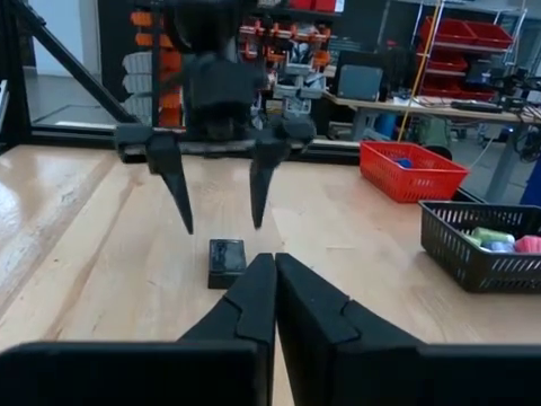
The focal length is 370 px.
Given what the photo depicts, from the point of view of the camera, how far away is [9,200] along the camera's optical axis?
0.42 m

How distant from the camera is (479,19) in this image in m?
3.95

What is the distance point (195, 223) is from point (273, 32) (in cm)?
176.0

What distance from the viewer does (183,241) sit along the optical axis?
383 mm

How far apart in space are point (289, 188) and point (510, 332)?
31.9 cm

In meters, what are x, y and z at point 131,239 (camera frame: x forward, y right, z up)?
(0.373, -0.146, -0.038)

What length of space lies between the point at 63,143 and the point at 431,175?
0.60 m

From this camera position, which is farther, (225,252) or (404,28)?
(404,28)

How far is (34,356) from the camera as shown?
0.110ft

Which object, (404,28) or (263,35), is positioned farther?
(404,28)

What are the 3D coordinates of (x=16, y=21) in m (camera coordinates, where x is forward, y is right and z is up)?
(0.525, -0.389, 0.277)

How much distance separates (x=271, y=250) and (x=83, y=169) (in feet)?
1.09

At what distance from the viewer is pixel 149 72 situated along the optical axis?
2.30 meters

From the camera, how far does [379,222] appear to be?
0.49 metres

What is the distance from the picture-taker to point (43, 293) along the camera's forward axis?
0.926 feet

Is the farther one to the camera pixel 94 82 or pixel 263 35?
pixel 263 35

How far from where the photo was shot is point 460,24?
12.373 ft

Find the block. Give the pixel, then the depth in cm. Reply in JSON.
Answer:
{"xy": [225, 262], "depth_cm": 33.3}
